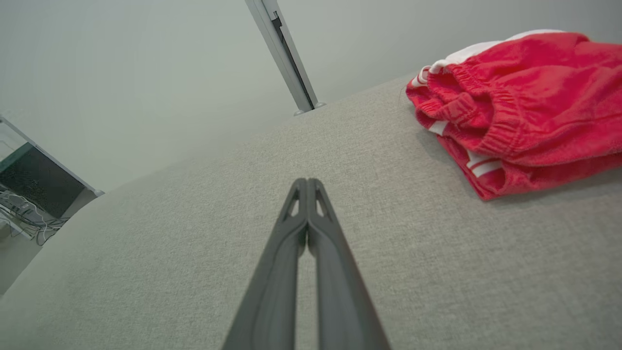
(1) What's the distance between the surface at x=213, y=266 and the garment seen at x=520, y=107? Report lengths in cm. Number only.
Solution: 27.9
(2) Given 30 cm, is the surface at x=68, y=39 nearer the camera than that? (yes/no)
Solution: No.
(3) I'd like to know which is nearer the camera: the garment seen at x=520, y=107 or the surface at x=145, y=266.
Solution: garment seen at x=520, y=107
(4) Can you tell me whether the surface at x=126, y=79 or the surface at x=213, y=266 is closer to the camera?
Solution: surface at x=213, y=266
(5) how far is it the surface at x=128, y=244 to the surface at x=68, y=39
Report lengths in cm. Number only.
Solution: 68.4
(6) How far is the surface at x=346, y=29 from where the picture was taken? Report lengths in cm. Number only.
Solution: 58.1
